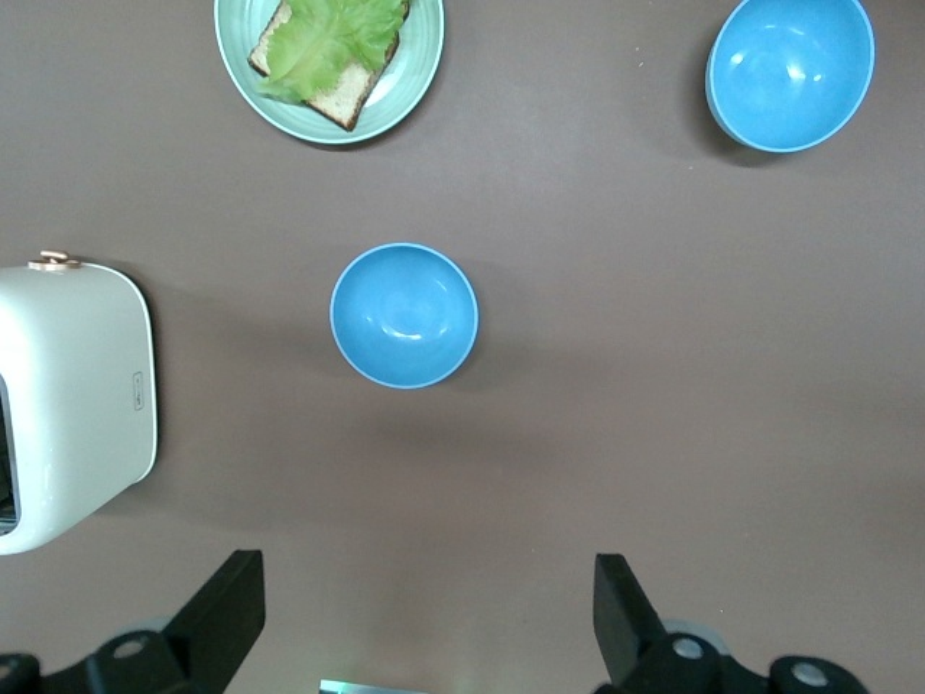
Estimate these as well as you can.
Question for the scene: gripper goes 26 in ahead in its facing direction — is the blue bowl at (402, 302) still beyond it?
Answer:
No.
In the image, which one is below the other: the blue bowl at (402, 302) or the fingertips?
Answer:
The fingertips.
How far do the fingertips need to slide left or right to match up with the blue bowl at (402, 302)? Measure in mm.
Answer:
54 to the left
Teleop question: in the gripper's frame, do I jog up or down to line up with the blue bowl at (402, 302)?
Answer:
up
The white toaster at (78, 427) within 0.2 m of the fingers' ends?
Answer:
No.
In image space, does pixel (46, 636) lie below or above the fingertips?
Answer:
Below.
